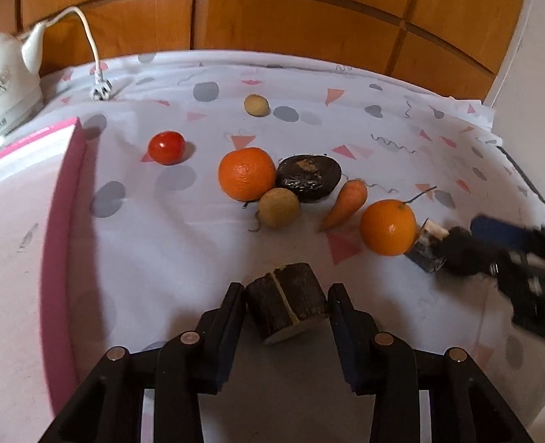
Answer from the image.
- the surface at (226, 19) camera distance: 31.6 cm
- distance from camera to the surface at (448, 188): 23.6 cm
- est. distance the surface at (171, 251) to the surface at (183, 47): 38.3 cm
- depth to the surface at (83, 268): 11.7 cm
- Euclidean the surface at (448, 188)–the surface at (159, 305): 29.4 cm
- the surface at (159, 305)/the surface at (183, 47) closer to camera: the surface at (159, 305)
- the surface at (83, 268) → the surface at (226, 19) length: 41.2 cm
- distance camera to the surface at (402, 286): 14.6 cm
